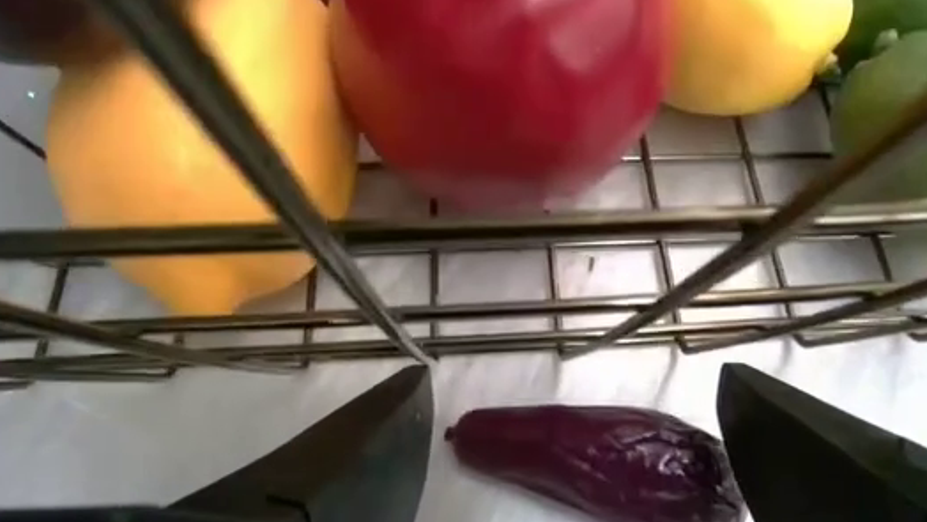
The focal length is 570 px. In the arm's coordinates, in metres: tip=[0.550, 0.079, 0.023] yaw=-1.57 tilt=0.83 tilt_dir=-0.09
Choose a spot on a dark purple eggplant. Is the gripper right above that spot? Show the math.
Dark purple eggplant: at (604, 473)
Spot straight below the gripper: (562, 405)
Gap right in the image ≈ 0.007 m
Gap up in the image ≈ -0.013 m
Image right, in the arm's axes = (cos(yaw), sin(yaw)) = (cos(-1.57), sin(-1.57)) = (0.001, -1.000)
Image up, in the arm's axes = (-sin(yaw), cos(yaw)) = (1.000, 0.001)
Move = gap right · image right + gap up · image up = 0.007 · (0.001, -1.000) + (-0.013) · (1.000, 0.001) = (-0.013, -0.007) m
Target = tip + move = (0.550, 0.079) + (-0.013, -0.007) = (0.537, 0.072) m
Distance to move = √((-0.013)² + (-0.007)²) = 0.015 m
Lined up (within 0.02 m)? 0.015 < 0.02, so yes
